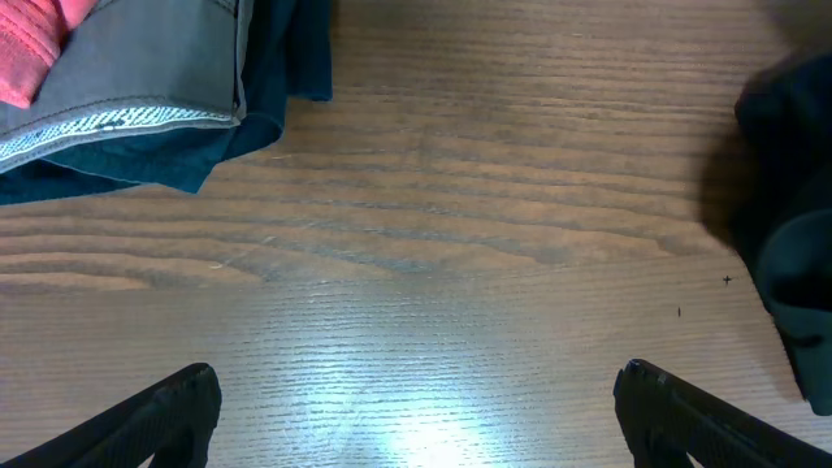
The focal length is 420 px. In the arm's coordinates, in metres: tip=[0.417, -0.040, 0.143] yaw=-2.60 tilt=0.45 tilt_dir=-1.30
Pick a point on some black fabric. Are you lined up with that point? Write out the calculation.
Black fabric: at (798, 232)
Where the gripper would land: (384, 285)
Offset right in the picture ≈ 0.200 m
Offset up in the picture ≈ 0.034 m
Picture right, in the arm's axes = (cos(yaw), sin(yaw)) = (cos(-2.60), sin(-2.60)) = (-0.857, -0.516)
Picture up, in the arm's axes = (-sin(yaw), cos(yaw)) = (0.516, -0.857)
Move = offset right * picture right + offset up * picture up = 0.200 * (-0.857, -0.516) + 0.034 * (0.516, -0.857) = (-0.154, -0.132) m
New position = tip + move = (0.417, -0.040) + (-0.154, -0.132) = (0.263, -0.172) m
Length of the move = sqrt((-0.154)^2 + (-0.132)^2) = 0.203 m
Lined up (within 0.02 m)? 0.203 >= 0.02, so no
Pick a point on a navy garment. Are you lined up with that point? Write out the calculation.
Navy garment: at (172, 157)
Where the gripper would land: (384, 285)
Offset right in the picture ≈ -0.094 m
Offset up in the picture ≈ 0.063 m
Picture right, in the arm's axes = (cos(yaw), sin(yaw)) = (cos(-2.60), sin(-2.60)) = (-0.857, -0.516)
Picture up, in the arm's axes = (-sin(yaw), cos(yaw)) = (0.516, -0.857)
Move = offset right * picture right + offset up * picture up = -0.094 * (-0.857, -0.516) + 0.063 * (0.516, -0.857) = (0.113, -0.005) m
New position = tip + move = (0.417, -0.040) + (0.113, -0.005) = (0.530, -0.045) m
Length of the move = sqrt(0.113^2 + (-0.005)^2) = 0.113 m
Lined up (within 0.02 m)? 0.113 >= 0.02, so no
